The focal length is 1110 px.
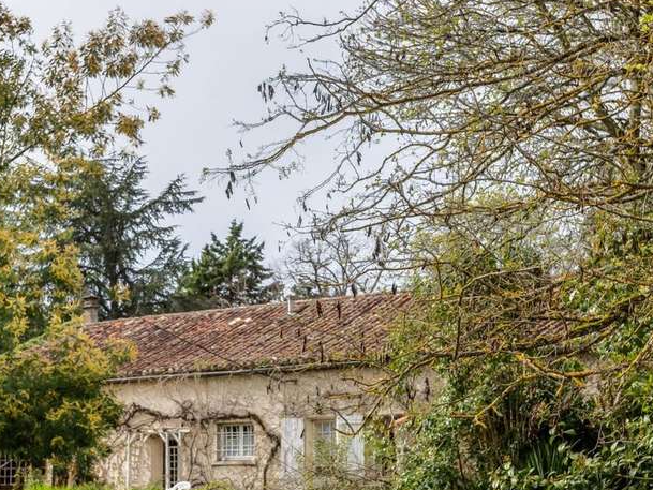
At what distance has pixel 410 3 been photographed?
26.9 feet

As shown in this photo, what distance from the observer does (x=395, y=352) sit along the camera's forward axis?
26.1 ft

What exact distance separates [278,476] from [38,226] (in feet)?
25.8

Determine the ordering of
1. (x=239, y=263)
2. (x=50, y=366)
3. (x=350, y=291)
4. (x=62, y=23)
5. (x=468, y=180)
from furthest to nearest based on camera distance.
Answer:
(x=239, y=263), (x=62, y=23), (x=50, y=366), (x=350, y=291), (x=468, y=180)

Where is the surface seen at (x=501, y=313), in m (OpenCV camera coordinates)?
(1.05, 0.42, 6.71)

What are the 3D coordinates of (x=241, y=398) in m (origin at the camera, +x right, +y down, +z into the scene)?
(-1.74, 3.15, 22.50)

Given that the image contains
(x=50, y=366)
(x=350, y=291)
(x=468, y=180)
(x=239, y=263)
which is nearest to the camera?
(x=468, y=180)

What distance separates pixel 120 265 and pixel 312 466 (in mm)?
21752

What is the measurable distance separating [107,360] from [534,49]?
25.6 feet

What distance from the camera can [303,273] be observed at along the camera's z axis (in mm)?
7642

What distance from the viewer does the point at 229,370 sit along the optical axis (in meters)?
22.3

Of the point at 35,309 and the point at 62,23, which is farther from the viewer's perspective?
the point at 62,23

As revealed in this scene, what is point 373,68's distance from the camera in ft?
24.5

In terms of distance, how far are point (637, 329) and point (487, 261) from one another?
103 centimetres

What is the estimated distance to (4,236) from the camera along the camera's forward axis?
13.2 m

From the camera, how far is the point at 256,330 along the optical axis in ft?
79.0

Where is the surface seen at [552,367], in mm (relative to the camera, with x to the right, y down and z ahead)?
(1446, 785, 7129)

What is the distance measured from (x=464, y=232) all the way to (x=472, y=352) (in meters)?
0.96

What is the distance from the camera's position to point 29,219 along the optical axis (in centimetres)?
1747

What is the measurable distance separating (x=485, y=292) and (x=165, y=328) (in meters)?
19.9

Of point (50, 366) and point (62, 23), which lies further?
point (62, 23)

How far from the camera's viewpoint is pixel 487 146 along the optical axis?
6660mm
